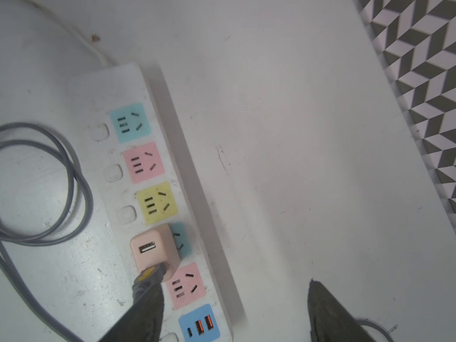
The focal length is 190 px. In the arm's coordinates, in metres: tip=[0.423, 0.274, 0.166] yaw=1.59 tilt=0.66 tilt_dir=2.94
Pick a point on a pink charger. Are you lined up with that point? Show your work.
Pink charger: pixel (153, 250)
Spot straight below the gripper: (207, 250)
Error right in the image ≈ -0.051 m
Error up in the image ≈ 0.007 m
Image right, in the arm's axes = (cos(yaw), sin(yaw)) = (cos(1.59), sin(1.59)) = (-0.019, 1.000)
Image up, in the arm's axes = (-sin(yaw), cos(yaw)) = (-1.000, -0.019)
Move = error right · image right + error up · image up = -0.051 · (-0.019, 1.000) + 0.007 · (-1.000, -0.019) = (-0.006, -0.051) m
Target = tip + move = (0.423, 0.274) + (-0.006, -0.051) = (0.417, 0.223) m
Distance to move = √((-0.006)² + (-0.051)²) = 0.051 m
Lined up (within 0.02 m)? 0.051 ≥ 0.02, so no
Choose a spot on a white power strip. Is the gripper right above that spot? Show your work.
White power strip: pixel (100, 99)
Spot straight below the gripper: (207, 250)
Error right in the image ≈ -0.119 m
Error up in the image ≈ 0.147 m
Image right, in the arm's axes = (cos(yaw), sin(yaw)) = (cos(1.59), sin(1.59)) = (-0.019, 1.000)
Image up, in the arm's axes = (-sin(yaw), cos(yaw)) = (-1.000, -0.019)
Move = error right · image right + error up · image up = -0.119 · (-0.019, 1.000) + 0.147 · (-1.000, -0.019) = (-0.145, -0.122) m
Target = tip + move = (0.423, 0.274) + (-0.145, -0.122) = (0.278, 0.152) m
Distance to move = √((-0.145)² + (-0.122)²) = 0.189 m
Lined up (within 0.02 m)? 0.189 ≥ 0.02, so no
